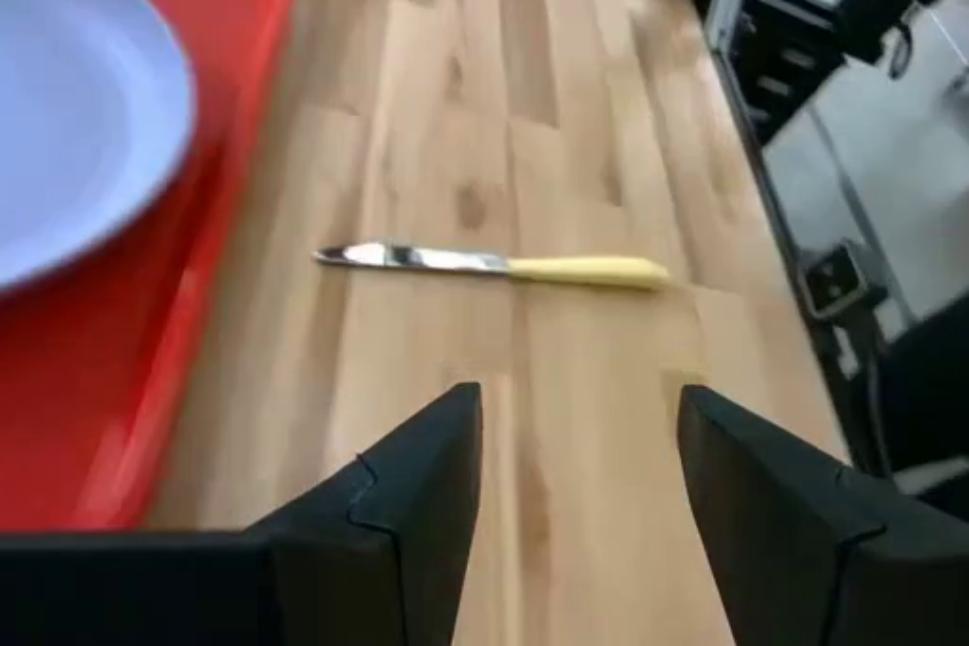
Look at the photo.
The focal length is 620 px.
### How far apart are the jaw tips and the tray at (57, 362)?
245 mm.

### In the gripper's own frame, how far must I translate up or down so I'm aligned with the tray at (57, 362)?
Down 49 mm.

